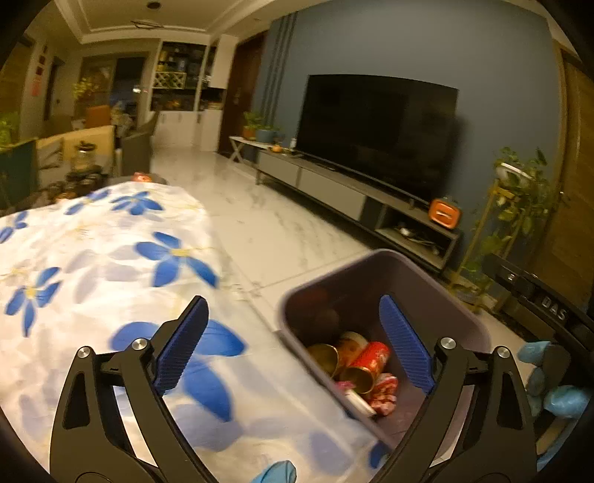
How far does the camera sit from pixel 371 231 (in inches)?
56.07

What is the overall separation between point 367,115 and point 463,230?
3.684 ft

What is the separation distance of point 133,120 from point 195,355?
515.4 centimetres

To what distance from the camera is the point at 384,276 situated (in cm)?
33.1

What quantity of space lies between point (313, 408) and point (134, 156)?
216.8cm

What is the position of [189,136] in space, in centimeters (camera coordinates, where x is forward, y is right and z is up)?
(415.0, -228.7, 216.6)

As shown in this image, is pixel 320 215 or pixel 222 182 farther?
pixel 222 182

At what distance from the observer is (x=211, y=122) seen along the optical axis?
379.7 centimetres

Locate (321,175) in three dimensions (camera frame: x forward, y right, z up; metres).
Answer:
(1.671, 0.194, 0.468)

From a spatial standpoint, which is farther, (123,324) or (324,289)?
(324,289)

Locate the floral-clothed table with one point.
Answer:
[92,260]

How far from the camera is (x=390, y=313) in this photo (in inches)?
3.77

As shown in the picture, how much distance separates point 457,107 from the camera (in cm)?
107.9

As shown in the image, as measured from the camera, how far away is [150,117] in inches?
135.56

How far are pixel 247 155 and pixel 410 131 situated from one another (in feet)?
7.827

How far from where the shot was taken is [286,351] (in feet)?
0.558

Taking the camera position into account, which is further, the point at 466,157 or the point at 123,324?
the point at 466,157

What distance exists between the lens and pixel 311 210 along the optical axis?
78.85 inches
